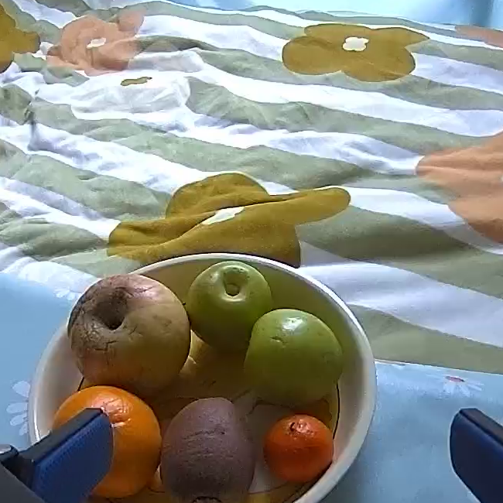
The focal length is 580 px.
If objects were handed over in order from the top of the image to the bottom, which of the wrinkled brownish apple at (130, 335) or the small mandarin at (298, 446) would be handed over last?
The small mandarin.
If a vertical line swept across the image from right to left, which would it hit last: the wrinkled brownish apple at (130, 335) or the small mandarin at (298, 446)?
The wrinkled brownish apple.
With y measured upward from the image's bottom edge, is the y of the wrinkled brownish apple at (130, 335) greater than the y of the kiwi at (207, 449)?
Yes.
Suppose someone exchanges the positions of the kiwi at (207, 449) and the small mandarin at (298, 446); where would the kiwi at (207, 449) sit relative to the small mandarin at (298, 446) in the photo, left or right?
Right.
Starting your eye at the kiwi at (207, 449) in the image and moving it to the wrinkled brownish apple at (130, 335), does your gaze move left or right?
Left.
